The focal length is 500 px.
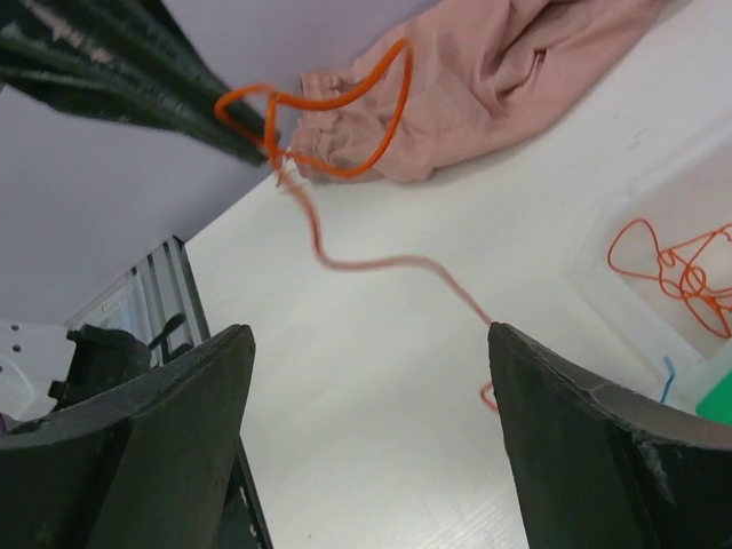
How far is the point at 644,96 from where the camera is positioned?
1.484 ft

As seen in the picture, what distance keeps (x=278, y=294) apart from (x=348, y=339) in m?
0.12

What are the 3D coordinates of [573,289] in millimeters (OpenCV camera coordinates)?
(163, 12, 386)

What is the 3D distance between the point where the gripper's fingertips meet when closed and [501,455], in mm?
245

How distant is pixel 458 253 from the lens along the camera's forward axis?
18.06 inches

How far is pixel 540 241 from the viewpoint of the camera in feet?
1.39

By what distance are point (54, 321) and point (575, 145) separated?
0.73m

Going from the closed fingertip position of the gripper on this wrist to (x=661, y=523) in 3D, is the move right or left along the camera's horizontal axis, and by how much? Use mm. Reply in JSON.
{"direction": "right", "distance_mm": 37}

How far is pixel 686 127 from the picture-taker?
414 millimetres

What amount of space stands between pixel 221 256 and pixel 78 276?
230mm

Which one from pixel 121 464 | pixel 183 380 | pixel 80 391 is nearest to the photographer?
pixel 121 464

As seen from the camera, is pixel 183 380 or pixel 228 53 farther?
pixel 228 53

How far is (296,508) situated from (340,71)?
528mm

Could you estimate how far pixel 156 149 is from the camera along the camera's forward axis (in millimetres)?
637

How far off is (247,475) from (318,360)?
119 millimetres

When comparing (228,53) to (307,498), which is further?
(228,53)

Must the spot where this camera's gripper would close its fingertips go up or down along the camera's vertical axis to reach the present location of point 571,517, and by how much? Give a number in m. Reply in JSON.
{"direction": "down", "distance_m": 0.026}

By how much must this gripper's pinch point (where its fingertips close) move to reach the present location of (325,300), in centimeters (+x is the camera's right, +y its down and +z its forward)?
(-4.2, 0.9, 35.6)

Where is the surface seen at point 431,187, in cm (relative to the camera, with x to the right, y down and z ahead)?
(6.9, -9.2, 51.9)

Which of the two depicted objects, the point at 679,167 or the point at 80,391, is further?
the point at 80,391

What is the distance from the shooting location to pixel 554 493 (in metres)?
0.10

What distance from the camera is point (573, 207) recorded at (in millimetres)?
425

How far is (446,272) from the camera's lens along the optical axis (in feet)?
1.48

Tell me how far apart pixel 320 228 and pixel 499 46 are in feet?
0.91

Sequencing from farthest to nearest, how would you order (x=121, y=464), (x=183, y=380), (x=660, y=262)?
(x=660, y=262), (x=183, y=380), (x=121, y=464)

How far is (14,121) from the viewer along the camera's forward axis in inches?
21.72

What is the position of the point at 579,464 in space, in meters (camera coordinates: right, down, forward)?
(0.037, 0.033, 0.084)
